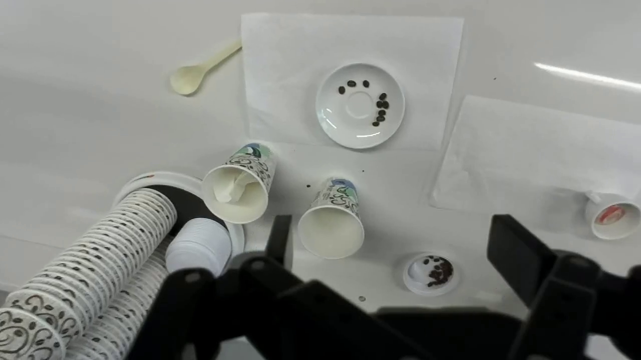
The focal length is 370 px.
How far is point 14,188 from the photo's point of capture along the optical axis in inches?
26.62

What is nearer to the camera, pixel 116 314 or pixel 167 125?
pixel 116 314

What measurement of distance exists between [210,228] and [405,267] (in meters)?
0.340

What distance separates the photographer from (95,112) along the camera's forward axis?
577mm

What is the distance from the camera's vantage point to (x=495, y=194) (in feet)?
1.816

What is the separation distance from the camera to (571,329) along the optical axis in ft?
0.265

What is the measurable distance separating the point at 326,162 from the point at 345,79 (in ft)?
0.434

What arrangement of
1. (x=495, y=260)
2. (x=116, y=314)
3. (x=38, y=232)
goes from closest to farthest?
1. (x=495, y=260)
2. (x=116, y=314)
3. (x=38, y=232)

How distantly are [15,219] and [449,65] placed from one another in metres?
0.833

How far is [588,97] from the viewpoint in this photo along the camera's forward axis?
468 millimetres

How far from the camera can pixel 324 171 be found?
57.5cm

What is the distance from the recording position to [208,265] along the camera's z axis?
57.8 cm

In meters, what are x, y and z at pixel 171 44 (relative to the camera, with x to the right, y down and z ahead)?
(-0.210, -0.192, 0.507)

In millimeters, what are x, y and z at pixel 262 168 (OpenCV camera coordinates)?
(-82, -19, 497)

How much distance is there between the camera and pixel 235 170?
486 millimetres

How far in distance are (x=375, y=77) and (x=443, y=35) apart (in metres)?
0.096

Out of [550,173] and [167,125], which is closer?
[550,173]

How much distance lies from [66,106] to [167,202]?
0.700 ft

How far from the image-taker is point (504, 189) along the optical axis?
54.7 centimetres

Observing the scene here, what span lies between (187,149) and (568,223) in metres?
0.603

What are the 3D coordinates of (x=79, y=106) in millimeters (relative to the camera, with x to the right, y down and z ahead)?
(-381, -120, 575)

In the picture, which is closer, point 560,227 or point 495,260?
point 495,260

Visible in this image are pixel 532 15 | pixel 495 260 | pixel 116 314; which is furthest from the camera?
pixel 116 314
